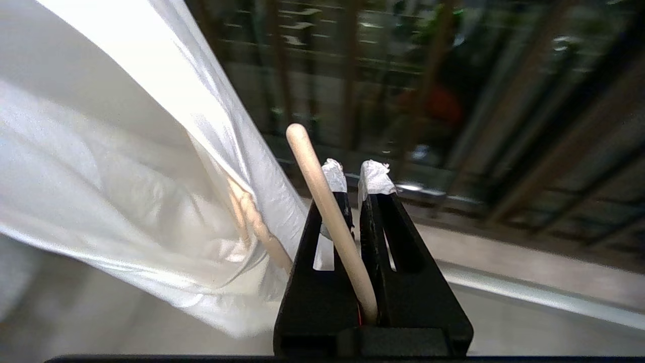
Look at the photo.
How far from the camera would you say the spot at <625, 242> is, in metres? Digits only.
0.775

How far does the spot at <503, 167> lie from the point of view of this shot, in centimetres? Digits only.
71.7

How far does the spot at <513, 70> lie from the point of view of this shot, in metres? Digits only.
0.501

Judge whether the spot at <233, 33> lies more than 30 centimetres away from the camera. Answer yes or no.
yes

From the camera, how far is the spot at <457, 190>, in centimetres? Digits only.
81.2

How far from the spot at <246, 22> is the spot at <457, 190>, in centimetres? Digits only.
60.8

